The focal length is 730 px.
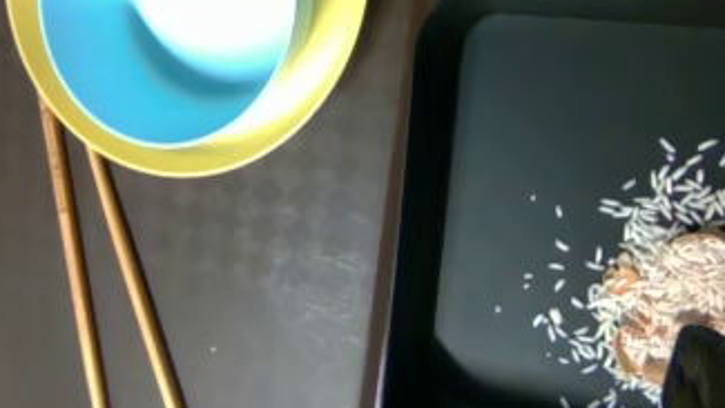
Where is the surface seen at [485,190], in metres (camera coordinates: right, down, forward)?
(0.049, -0.006, 0.299)

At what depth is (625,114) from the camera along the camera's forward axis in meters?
0.276

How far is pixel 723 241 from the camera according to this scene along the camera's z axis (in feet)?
0.893

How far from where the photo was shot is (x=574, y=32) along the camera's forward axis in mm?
274

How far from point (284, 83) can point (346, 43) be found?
3.5cm

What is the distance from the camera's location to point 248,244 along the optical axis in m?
0.338

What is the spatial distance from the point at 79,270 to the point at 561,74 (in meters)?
0.255

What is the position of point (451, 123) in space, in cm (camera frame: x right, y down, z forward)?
(3.6, -3.3, 29.5)

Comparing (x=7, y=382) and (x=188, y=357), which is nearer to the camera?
(x=188, y=357)

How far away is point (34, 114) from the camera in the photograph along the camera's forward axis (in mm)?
362

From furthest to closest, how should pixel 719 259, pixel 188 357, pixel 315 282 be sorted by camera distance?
1. pixel 188 357
2. pixel 315 282
3. pixel 719 259

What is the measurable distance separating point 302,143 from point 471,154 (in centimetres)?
7.4

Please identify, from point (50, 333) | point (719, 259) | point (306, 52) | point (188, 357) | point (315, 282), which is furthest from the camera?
point (50, 333)

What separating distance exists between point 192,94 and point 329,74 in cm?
6.7

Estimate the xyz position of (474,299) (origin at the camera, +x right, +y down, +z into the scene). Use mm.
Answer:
(45, 39, 311)

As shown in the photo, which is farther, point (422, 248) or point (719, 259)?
point (422, 248)

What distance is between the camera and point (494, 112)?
0.290 m

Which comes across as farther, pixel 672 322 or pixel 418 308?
pixel 418 308

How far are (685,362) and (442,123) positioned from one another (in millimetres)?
203

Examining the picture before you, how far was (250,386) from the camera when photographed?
354 mm

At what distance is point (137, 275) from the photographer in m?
0.360

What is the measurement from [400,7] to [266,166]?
3.67 inches

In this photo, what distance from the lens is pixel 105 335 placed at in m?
0.375
